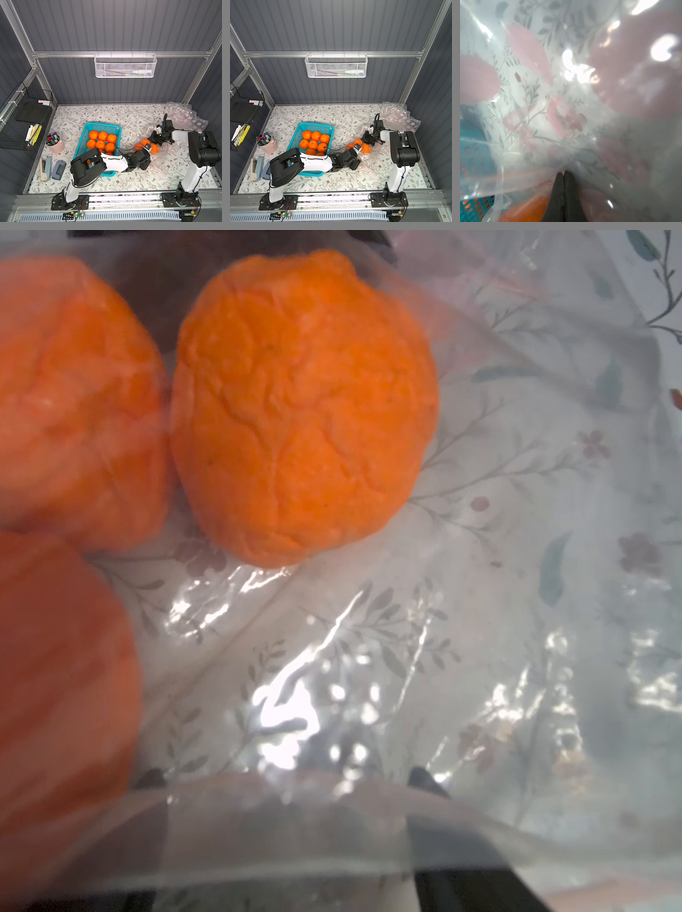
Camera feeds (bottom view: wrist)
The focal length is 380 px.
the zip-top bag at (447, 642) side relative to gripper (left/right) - Right.
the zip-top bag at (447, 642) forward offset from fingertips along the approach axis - 4 centimetres.
